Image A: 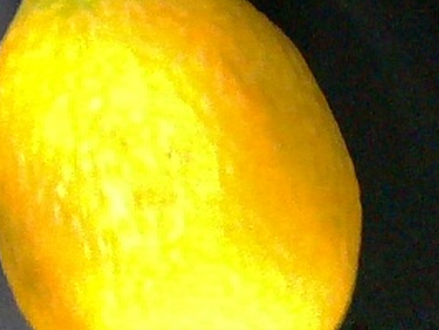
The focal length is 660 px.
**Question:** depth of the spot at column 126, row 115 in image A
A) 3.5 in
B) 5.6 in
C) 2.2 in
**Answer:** A

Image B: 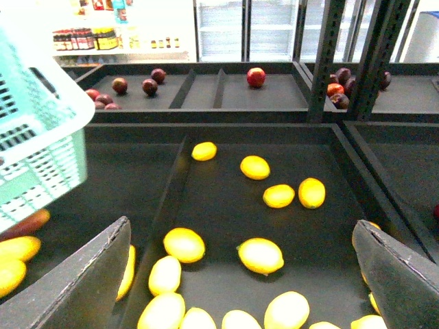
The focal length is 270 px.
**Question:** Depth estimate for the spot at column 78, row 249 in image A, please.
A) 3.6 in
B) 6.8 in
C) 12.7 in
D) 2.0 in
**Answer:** A

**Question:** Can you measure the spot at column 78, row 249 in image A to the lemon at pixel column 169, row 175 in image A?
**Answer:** 0.7 in

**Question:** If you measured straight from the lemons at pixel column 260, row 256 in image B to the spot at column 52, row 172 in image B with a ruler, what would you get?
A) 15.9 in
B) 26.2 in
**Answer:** A

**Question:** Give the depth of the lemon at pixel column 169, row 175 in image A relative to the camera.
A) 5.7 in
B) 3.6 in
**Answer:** B

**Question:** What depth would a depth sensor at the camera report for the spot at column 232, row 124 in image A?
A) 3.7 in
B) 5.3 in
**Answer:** A

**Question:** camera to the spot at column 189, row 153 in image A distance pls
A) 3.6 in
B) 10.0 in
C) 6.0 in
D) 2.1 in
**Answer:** A

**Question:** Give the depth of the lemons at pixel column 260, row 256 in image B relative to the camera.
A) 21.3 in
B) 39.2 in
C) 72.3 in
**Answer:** A

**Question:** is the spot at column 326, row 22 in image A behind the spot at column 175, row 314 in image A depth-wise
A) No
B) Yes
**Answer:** B

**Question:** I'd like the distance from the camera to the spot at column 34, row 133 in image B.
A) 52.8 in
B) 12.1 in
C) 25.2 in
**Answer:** C

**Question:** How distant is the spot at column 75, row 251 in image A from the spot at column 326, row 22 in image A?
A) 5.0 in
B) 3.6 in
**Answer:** B

